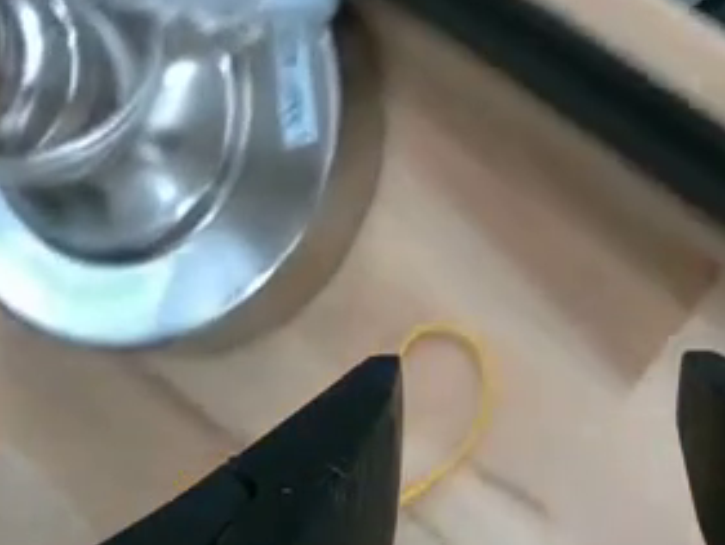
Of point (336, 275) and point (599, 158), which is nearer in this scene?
point (599, 158)

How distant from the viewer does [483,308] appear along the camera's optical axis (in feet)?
0.760

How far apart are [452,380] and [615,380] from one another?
45mm

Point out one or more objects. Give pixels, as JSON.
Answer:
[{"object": "rubber band", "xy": [442, 393]}]

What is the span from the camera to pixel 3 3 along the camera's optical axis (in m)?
0.177

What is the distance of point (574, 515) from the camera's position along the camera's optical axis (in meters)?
0.222

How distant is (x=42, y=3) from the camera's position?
0.184 meters

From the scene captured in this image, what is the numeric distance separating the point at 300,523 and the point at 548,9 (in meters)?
0.177

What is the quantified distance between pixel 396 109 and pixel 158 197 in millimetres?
70

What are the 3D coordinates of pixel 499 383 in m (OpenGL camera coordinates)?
(0.038, -0.030, -0.230)

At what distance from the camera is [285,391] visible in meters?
0.253

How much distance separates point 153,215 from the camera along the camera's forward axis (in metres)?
0.218

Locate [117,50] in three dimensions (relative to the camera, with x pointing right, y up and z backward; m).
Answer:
(-0.054, 0.049, -0.196)

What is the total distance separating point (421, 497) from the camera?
23.7cm

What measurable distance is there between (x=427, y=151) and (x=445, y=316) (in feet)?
0.154

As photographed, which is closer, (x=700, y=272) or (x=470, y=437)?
(x=700, y=272)

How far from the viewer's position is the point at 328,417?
88mm
